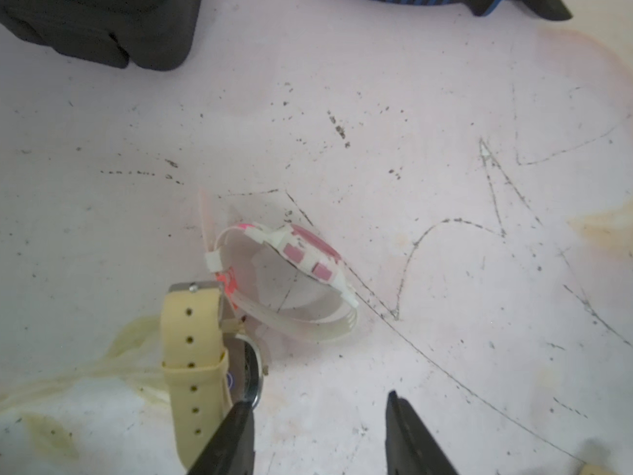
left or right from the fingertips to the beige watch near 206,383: left
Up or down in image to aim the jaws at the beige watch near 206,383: up
